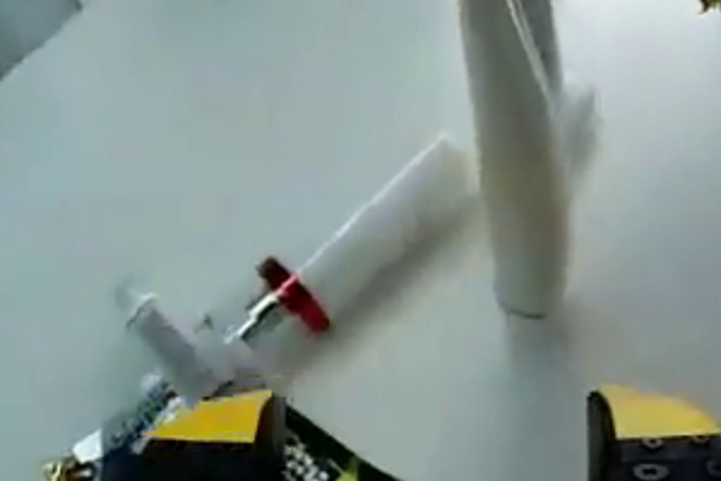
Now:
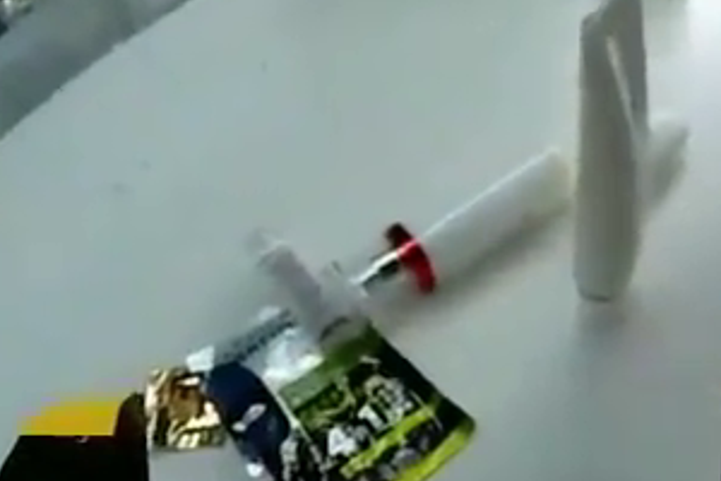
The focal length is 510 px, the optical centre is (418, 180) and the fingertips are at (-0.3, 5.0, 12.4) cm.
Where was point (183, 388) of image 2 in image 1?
out of view
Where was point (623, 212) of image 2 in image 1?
[543, 200]
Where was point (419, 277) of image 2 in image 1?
[306, 319]
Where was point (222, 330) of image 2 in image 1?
[107, 409]
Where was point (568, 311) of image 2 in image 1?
[493, 334]
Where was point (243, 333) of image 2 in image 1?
[129, 409]
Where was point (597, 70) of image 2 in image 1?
[482, 1]
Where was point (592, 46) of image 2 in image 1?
out of view
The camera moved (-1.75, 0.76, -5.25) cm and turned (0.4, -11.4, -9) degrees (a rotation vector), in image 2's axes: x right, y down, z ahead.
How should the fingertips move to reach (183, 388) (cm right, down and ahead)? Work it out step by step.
Match in image 1: out of view, so can't triangulate
Estimated depth ≈ 28.6 cm
Right of the camera ≈ -15.3 cm
Down from the camera ≈ 13.5 cm
From the fingertips = (right, down, depth) − fingertips = (-15.3, 13.5, 28.6) − (-0.3, 5.0, 12.4) = (-15.0, 8.5, 16.2) cm
Between the fingers? no
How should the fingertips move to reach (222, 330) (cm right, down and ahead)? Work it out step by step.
Match in image 1: (107, 409)
Lens distortion: too large to triangulate
Estimated depth ≈ 32.0 cm
Right of the camera ≈ -13.5 cm
Down from the camera ≈ 10.3 cm
From the fingertips = (right, down, depth) − fingertips = (-13.5, 10.3, 32.0) − (-0.3, 5.0, 12.4) = (-13.2, 5.3, 19.6) cm
Between the fingers? no
